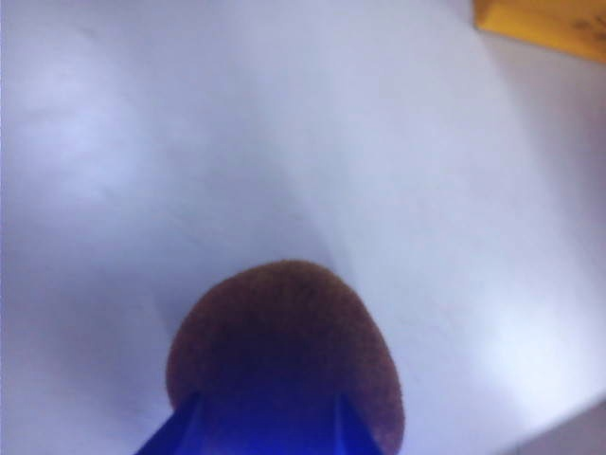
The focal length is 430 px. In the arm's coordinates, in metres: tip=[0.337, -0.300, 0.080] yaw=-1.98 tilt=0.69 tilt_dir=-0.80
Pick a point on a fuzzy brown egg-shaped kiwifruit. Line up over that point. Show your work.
Fuzzy brown egg-shaped kiwifruit: pixel (280, 338)
Going straight down, the gripper lands at: (253, 381)
Offset right in the image ≈ 0.008 m
Offset up in the image ≈ 0.009 m
Image right, in the arm's axes = (cos(yaw), sin(yaw)) = (cos(-1.98), sin(-1.98)) = (-0.398, -0.917)
Image up, in the arm's axes = (-sin(yaw), cos(yaw)) = (0.917, -0.398)
Move = offset right × image right + offset up × image up = 0.008 × (-0.398, -0.917) + 0.009 × (0.917, -0.398) = (0.005, -0.011) m
Goal = tip + move = (0.337, -0.300) + (0.005, -0.011) = (0.342, -0.311) m
Distance to move = √(0.005² + (-0.011)²) = 0.012 m
Lined up already (within 0.02 m)? 0.012 < 0.02, so yes
